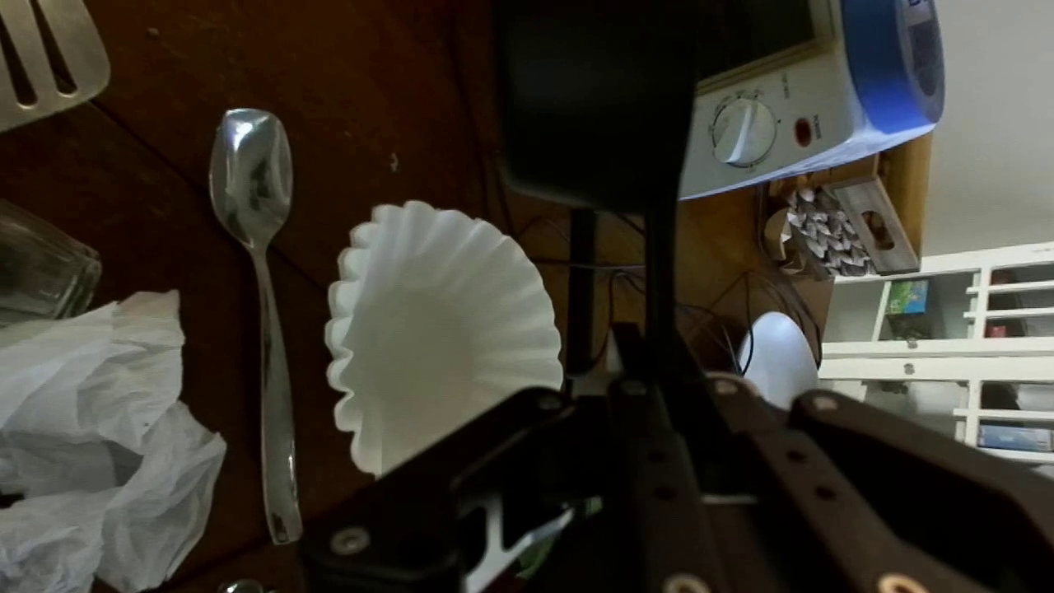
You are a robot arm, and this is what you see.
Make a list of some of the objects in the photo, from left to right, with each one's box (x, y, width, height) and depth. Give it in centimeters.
- crumpled white paper: [0, 292, 226, 301], 23.5 cm
- metal slotted spatula: [0, 0, 110, 132], 23.2 cm
- clear drinking glass: [0, 199, 101, 128], 21.6 cm
- metal spoon: [209, 109, 93, 435], 28.2 cm
- white paper coffee filter: [326, 202, 236, 272], 36.0 cm
- white blue electronic device: [681, 0, 263, 198], 35.6 cm
- wooden box: [770, 134, 162, 139], 83.1 cm
- white cabinet: [820, 243, 234, 222], 192.8 cm

